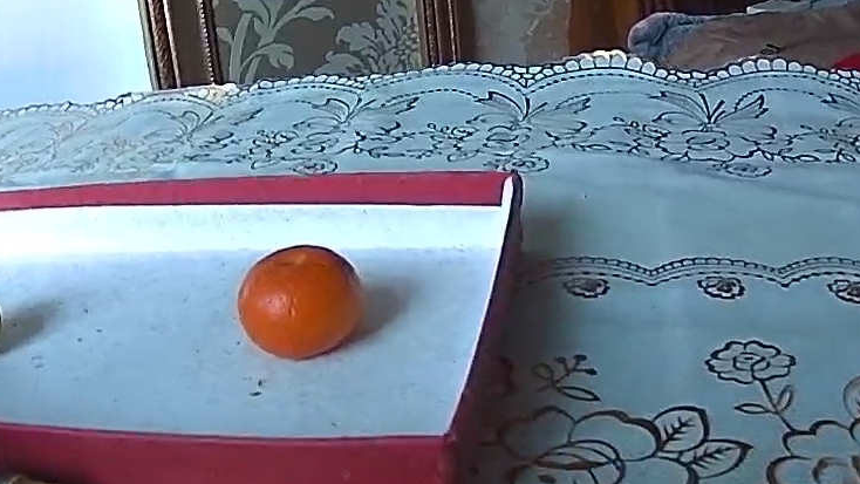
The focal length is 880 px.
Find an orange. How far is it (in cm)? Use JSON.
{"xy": [302, 300], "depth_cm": 29.5}
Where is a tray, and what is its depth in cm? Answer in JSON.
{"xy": [127, 384], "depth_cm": 30.3}
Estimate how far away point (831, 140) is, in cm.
49.5
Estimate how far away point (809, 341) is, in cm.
29.4
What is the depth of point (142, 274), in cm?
38.6
